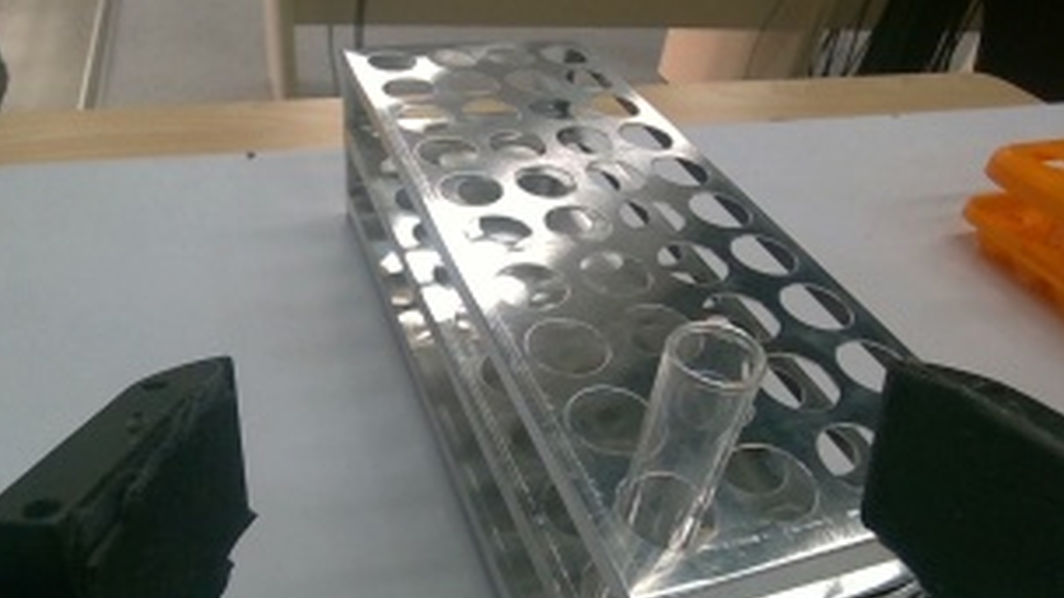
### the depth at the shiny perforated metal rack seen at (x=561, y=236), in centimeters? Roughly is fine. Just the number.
21

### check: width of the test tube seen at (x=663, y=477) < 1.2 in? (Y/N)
Y

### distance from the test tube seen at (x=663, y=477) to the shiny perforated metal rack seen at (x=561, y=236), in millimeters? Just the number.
95

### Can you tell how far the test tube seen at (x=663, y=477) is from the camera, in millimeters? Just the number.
130

